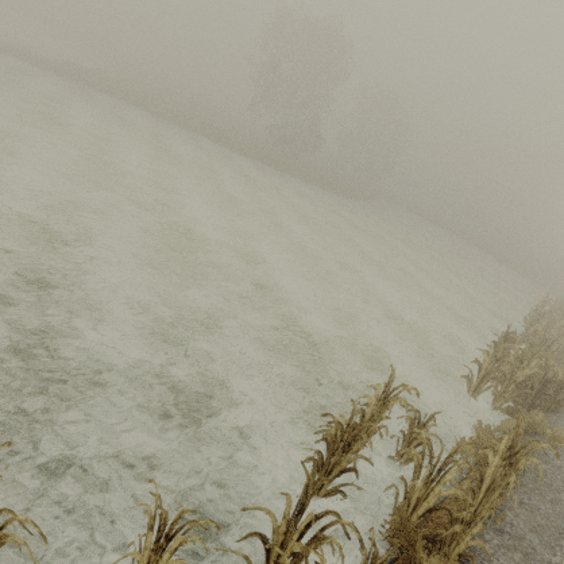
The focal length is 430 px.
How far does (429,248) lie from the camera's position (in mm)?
32547

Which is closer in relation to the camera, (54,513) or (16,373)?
(54,513)

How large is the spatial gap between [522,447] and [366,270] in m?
13.6

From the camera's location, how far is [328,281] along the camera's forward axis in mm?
14816

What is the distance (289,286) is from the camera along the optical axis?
12798mm

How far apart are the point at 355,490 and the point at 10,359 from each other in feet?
16.3

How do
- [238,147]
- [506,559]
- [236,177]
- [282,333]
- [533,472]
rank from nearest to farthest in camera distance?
[506,559] < [533,472] < [282,333] < [236,177] < [238,147]

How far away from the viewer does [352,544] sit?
16.9 ft

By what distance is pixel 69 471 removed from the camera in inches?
191

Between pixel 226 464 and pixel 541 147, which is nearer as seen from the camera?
pixel 226 464

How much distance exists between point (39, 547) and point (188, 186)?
52.8 feet

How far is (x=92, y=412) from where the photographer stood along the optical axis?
572 centimetres

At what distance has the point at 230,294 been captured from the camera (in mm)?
10623

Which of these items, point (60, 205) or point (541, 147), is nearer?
point (60, 205)

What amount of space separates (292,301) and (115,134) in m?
14.8

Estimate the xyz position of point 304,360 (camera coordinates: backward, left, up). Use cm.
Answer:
(-903, -51, -168)

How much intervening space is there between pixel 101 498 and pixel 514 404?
33.4 feet

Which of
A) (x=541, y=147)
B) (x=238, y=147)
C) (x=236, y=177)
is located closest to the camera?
(x=236, y=177)

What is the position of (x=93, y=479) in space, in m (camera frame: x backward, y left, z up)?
(-4.85, 1.99, -2.15)

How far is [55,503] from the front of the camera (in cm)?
446
